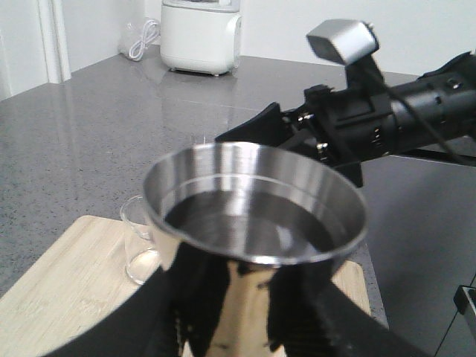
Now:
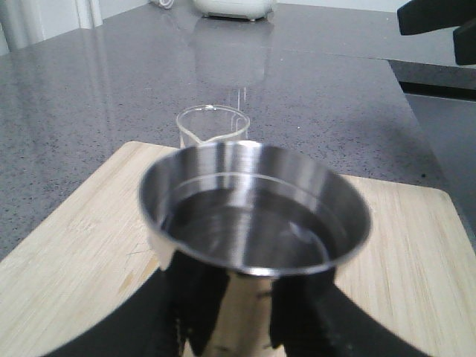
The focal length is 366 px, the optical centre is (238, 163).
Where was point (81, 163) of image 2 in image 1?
[37, 236]
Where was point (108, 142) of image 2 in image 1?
[65, 212]
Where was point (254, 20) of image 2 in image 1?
[218, 75]
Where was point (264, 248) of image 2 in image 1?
moved
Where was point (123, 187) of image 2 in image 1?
[72, 265]
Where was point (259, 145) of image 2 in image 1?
moved
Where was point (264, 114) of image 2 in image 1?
hidden
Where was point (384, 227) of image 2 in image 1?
hidden
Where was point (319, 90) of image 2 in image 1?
hidden
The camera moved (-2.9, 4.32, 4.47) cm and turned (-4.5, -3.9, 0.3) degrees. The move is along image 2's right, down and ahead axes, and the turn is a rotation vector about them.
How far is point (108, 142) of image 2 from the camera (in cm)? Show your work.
Match in image 1: (65, 212)
Lens distortion: small
Corrected for the turn = (65, 212) rotated by (4.5, 3.9, -0.3) degrees = (96, 183)
Shift in y = 183 - 142 = 41 px
Pixels from centre = 183 - 163 = 20 px
Depth = (focal length * move down - pixels from centre * move ahead) / shift = (366 * 4.32 - 20 * 4.47) / 41 = (1581.12 - 89.4) / 41 = 1491.72 / 41 = 36.4 cm
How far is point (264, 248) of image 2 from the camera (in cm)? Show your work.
Match in image 1: it moved, so can't triangulate
Depth ~ 11.1 cm
